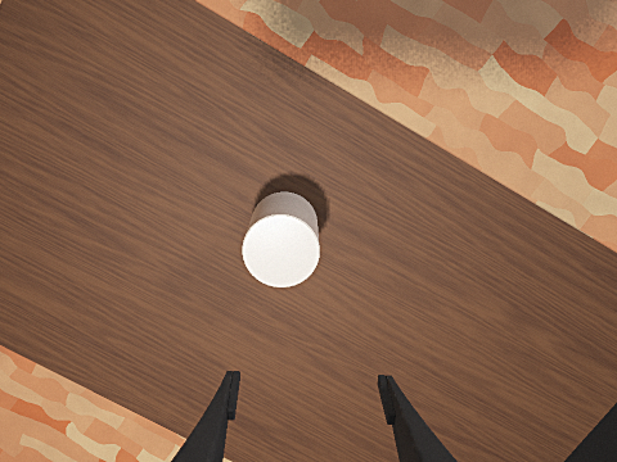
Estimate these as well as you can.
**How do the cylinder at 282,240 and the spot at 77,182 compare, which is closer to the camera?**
The cylinder at 282,240.

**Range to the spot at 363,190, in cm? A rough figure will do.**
49 centimeters.

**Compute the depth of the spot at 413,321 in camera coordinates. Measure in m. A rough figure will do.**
0.53 meters.

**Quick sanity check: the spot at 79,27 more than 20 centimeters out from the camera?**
Yes.

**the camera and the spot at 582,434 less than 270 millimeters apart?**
No.

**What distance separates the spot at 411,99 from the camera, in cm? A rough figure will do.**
47 centimeters.

